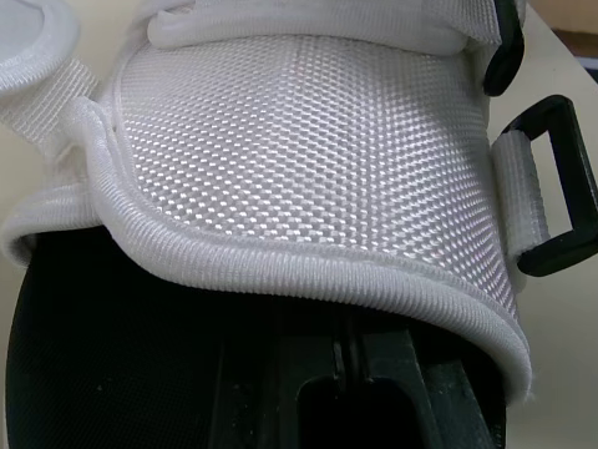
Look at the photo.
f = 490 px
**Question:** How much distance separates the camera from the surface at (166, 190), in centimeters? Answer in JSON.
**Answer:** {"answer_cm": 7.2}

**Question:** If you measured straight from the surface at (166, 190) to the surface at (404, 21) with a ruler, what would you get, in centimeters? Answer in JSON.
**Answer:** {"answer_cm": 5.6}

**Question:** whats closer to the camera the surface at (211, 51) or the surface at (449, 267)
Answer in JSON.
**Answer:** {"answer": "surface at (449, 267)"}

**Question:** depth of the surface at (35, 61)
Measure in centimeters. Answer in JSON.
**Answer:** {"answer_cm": 9.6}

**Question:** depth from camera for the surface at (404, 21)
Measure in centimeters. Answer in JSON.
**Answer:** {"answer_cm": 9.3}

